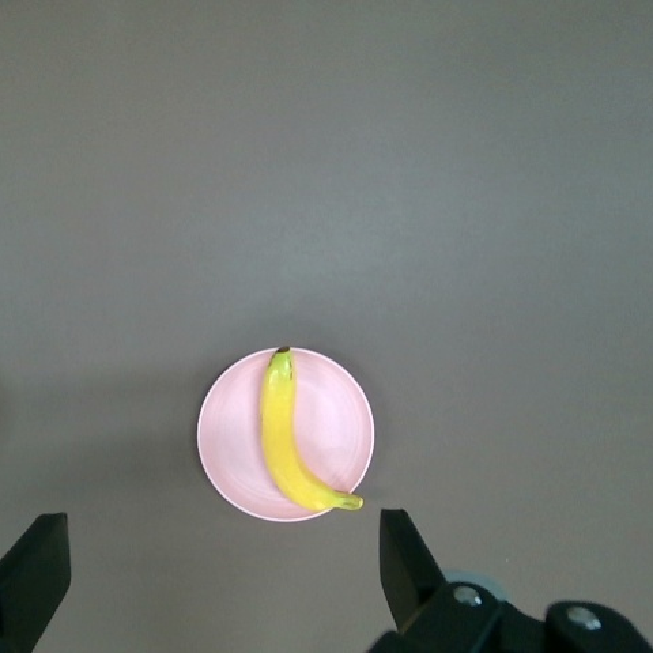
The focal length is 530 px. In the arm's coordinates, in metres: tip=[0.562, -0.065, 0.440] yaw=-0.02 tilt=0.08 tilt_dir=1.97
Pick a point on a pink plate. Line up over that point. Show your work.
Pink plate: at (332, 411)
Where the gripper would land: (258, 364)
Gap right in the picture: about 0.084 m
Gap up in the picture: about -0.055 m
Picture right, in the arm's axes = (cos(yaw), sin(yaw)) = (cos(-0.02), sin(-0.02)) = (1.000, -0.020)
Picture up, in the arm's axes = (-sin(yaw), cos(yaw)) = (0.020, 1.000)
Move = gap right * picture right + gap up * picture up = 0.084 * (1.000, -0.020) + (-0.055) * (0.020, 1.000) = (0.083, -0.057) m
Target = tip + move = (0.562, -0.065) + (0.083, -0.057) = (0.645, -0.122) m
Distance to move = sqrt(0.083^2 + (-0.057)^2) = 0.101 m
Lined up before moving (within 0.02 m)? 0.101 >= 0.02, so no
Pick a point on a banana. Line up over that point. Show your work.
Banana: at (297, 482)
Where the gripper would land: (258, 364)
Gap right in the picture: about 0.043 m
Gap up in the picture: about -0.131 m
Picture right, in the arm's axes = (cos(yaw), sin(yaw)) = (cos(-0.02), sin(-0.02)) = (1.000, -0.020)
Picture up, in the arm's axes = (-sin(yaw), cos(yaw)) = (0.020, 1.000)
Move = gap right * picture right + gap up * picture up = 0.043 * (1.000, -0.020) + (-0.131) * (0.020, 1.000) = (0.040, -0.132) m
Target = tip + move = (0.562, -0.065) + (0.040, -0.132) = (0.602, -0.197) m
Distance to move = sqrt(0.040^2 + (-0.132)^2) = 0.138 m
Lined up before moving (within 0.02 m)? 0.138 >= 0.02, so no
